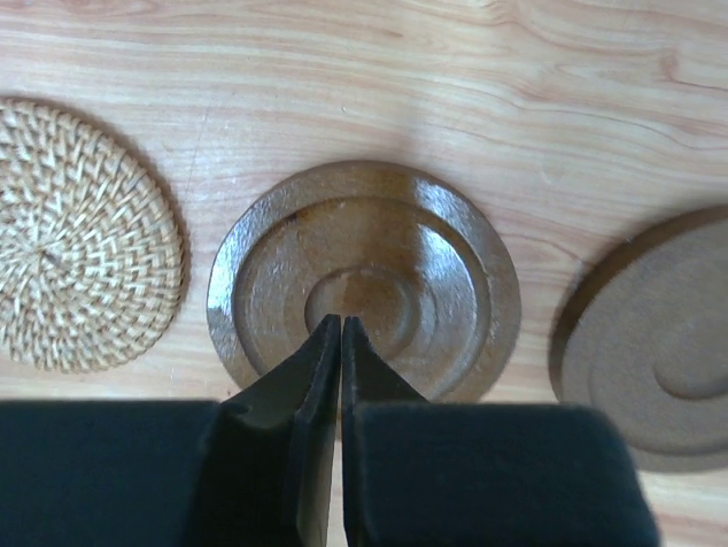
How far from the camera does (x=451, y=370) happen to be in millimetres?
165

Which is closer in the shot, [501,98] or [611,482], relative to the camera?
[611,482]

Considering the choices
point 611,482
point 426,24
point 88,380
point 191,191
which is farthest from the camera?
point 88,380

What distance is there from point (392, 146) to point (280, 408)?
3.76 inches

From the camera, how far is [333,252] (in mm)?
148

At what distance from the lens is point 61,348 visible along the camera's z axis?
169 mm

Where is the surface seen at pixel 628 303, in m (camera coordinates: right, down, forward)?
(0.090, 0.010, 0.151)

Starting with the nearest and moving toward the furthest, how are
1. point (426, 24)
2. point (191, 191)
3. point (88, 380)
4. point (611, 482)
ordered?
point (611, 482)
point (426, 24)
point (191, 191)
point (88, 380)

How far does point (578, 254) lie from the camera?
15.6 cm

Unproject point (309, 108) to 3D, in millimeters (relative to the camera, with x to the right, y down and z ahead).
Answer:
(-17, -51, 138)

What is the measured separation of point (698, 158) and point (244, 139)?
14.6cm

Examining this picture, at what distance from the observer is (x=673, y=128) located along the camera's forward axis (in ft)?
0.454

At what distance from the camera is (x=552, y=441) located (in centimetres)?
3.3

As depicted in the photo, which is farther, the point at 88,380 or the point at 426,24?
the point at 88,380

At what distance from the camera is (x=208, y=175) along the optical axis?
148mm

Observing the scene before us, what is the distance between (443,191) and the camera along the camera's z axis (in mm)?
142

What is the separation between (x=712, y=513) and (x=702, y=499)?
0.011 metres

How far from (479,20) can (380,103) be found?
3.6cm

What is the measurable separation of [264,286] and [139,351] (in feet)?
0.193

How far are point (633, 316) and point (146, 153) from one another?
17.3 centimetres

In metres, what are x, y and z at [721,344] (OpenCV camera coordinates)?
(0.127, 0.025, 0.159)

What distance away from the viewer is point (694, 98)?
135 millimetres

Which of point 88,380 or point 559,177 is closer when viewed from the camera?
point 559,177
